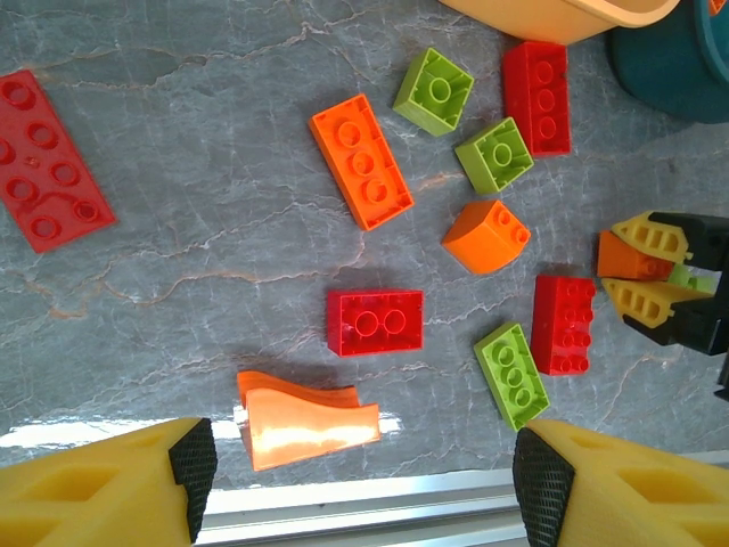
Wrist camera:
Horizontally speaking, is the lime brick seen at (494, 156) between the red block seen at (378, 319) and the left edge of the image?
No.
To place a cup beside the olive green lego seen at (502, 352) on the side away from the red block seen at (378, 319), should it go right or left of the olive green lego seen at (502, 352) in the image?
Right.
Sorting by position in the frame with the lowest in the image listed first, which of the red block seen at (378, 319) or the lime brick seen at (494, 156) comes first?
The red block.
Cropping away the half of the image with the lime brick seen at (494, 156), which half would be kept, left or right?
Left.
